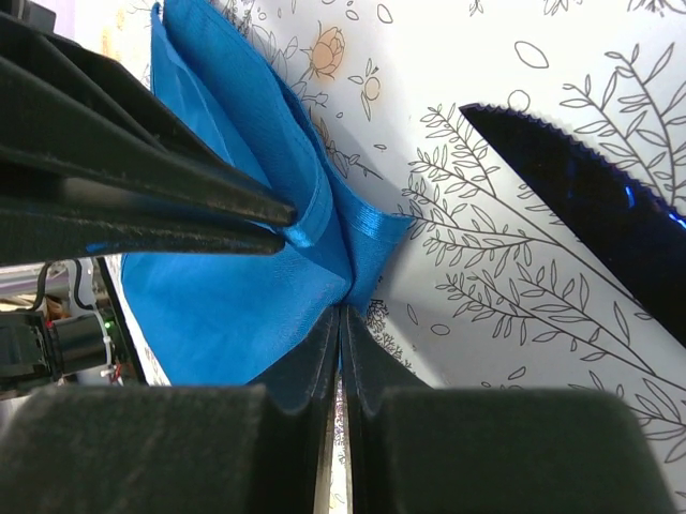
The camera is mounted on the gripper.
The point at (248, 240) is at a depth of 0.117 meters.
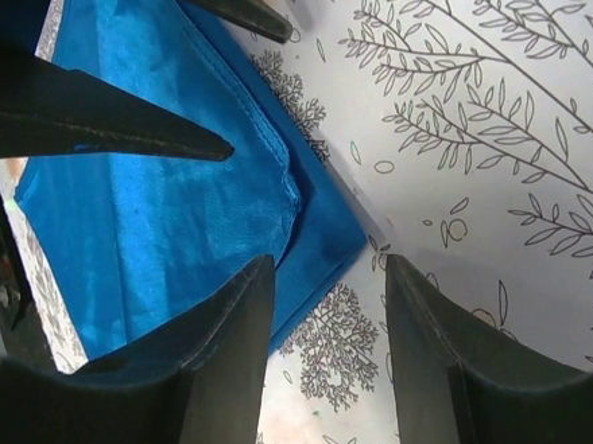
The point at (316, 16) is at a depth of 0.172 meters.
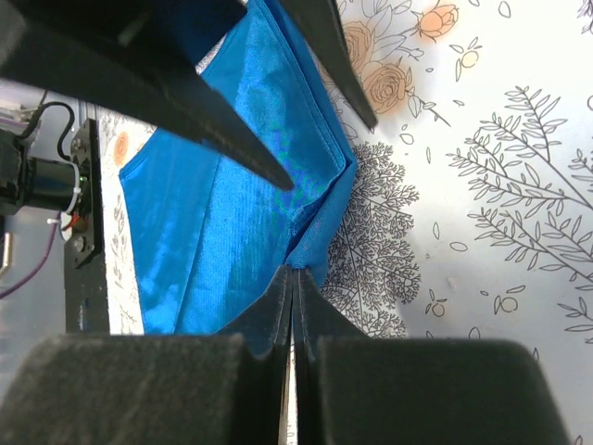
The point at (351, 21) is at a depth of 0.215 meters.
